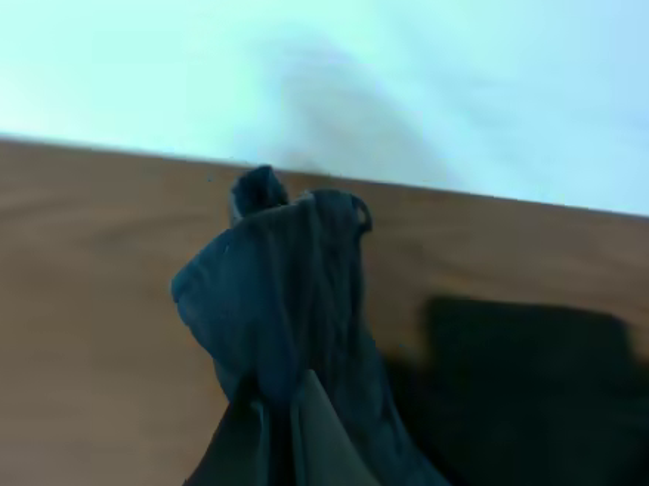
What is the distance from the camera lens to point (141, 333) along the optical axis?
0.39 meters

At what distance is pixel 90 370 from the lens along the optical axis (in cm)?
37.0

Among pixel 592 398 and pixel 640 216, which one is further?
pixel 640 216

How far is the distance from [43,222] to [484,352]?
417 millimetres

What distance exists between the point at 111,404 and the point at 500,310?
1.167 feet

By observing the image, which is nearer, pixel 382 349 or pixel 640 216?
pixel 382 349

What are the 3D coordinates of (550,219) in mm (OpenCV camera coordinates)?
(243, -26, 544)

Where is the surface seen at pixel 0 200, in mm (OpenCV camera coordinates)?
(-302, -40, 418)

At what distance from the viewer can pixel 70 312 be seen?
0.39 m

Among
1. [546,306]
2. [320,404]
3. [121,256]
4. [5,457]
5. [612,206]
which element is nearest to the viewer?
[320,404]

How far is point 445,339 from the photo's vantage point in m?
0.45

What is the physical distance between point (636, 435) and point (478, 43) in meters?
0.35

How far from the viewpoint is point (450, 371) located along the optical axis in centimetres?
42.9

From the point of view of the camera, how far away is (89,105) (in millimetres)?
379

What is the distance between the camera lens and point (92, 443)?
348 millimetres

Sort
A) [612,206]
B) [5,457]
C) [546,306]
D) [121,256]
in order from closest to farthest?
[5,457], [121,256], [546,306], [612,206]

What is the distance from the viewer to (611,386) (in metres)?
0.45

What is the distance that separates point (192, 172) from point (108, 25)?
0.581ft

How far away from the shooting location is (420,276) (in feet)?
1.56

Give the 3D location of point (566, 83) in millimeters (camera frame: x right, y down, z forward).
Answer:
(190, -126, 395)

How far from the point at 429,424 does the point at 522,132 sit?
0.27 m

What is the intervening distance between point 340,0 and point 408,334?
0.926ft

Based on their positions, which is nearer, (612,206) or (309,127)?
(309,127)
